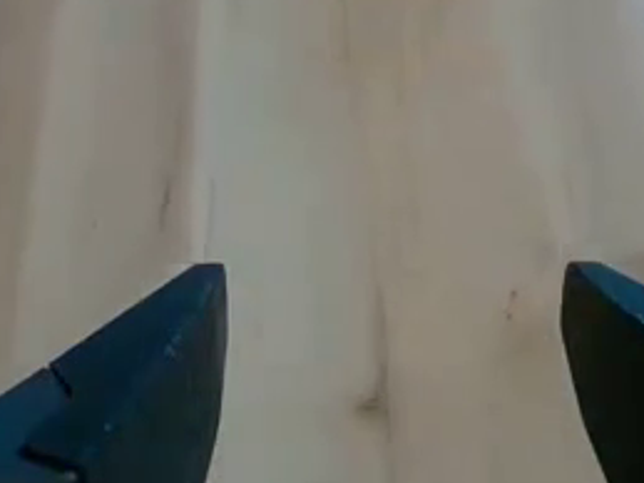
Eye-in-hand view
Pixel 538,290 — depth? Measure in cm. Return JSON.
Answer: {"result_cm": 19.7}
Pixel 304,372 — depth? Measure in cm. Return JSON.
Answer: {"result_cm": 19.3}
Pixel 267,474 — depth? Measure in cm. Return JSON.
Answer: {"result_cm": 18.3}
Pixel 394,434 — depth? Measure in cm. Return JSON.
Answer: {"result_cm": 18.4}
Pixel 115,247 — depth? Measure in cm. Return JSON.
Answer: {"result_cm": 21.2}
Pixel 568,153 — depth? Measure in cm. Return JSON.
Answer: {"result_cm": 21.4}
